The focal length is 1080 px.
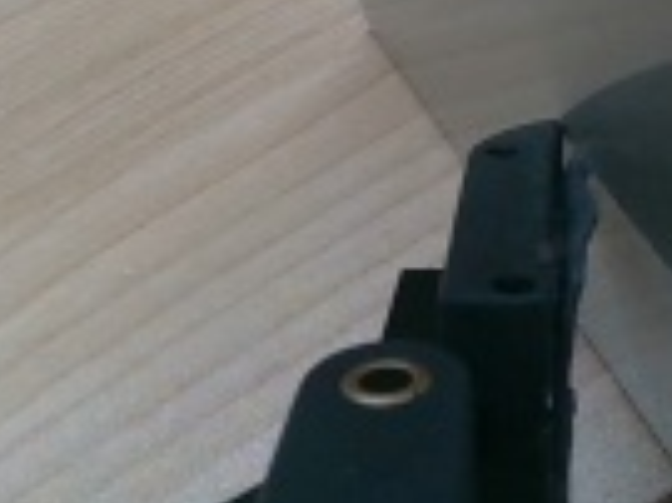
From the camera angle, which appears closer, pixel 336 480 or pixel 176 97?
pixel 336 480

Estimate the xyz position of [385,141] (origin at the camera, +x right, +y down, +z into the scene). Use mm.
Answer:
(8, -17, 168)

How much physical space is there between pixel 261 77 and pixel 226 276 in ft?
0.13

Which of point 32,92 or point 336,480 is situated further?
point 32,92

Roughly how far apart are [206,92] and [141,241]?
31mm

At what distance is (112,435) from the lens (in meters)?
0.15

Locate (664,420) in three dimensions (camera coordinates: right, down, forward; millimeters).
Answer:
(35, 18, 114)

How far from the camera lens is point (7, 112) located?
19.1 cm

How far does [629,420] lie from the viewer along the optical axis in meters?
0.12

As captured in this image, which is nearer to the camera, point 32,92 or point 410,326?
point 410,326

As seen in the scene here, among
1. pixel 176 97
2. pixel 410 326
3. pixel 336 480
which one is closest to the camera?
pixel 336 480

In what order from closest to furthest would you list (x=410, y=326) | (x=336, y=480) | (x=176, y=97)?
(x=336, y=480), (x=410, y=326), (x=176, y=97)

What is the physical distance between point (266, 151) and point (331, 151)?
0.034ft

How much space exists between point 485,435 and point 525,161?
2.6cm

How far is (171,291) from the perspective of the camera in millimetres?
159

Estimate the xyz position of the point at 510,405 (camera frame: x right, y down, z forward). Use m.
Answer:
(0.012, 0.011, 0.076)

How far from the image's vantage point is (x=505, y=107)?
120mm

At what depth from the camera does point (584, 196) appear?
95mm

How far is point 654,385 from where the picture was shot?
107 millimetres

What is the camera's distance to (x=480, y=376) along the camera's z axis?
7.6cm

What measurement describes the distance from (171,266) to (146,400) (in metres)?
0.02

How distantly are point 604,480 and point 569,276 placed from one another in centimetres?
4.9

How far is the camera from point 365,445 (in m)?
0.07
